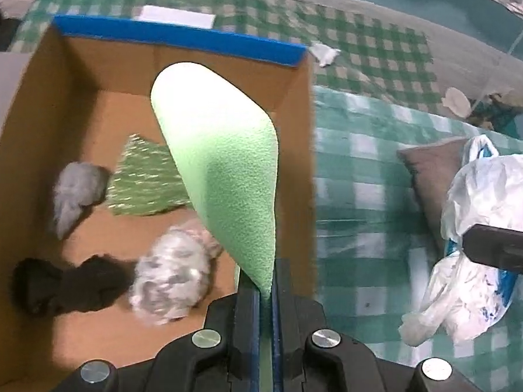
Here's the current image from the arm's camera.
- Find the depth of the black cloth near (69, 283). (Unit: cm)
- Approximately 24.3 cm.
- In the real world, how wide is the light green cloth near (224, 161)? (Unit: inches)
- Approximately 1.3 in.
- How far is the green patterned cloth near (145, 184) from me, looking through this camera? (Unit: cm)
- Approximately 31.0 cm.
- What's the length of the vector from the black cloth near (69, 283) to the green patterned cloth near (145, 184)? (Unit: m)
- Approximately 0.112 m.
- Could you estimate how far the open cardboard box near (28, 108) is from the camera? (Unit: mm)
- Approximately 239 mm.
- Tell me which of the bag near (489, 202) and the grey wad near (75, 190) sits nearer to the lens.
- The bag.
